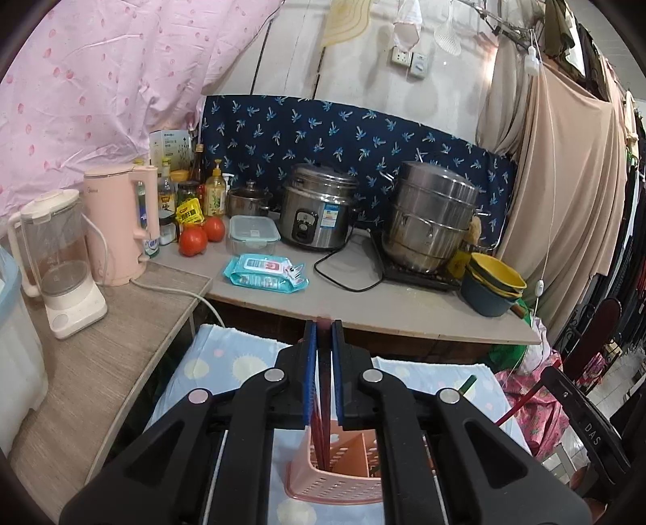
**Question:** Point to a stacked steel steamer, then give the depth in m.
**Answer:** (430, 217), 0.657 m

**Question:** At which pixel can you see the navy patterned cloth, and how far away, in m?
**Answer:** (343, 133), 0.886 m

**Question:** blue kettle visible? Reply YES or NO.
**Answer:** NO

**Question:** Find a pink kettle and give the pixel.
**Answer:** (119, 225)

**Question:** Any idea how wide the rice cooker is (m)? Number only.
**Answer:** 0.233

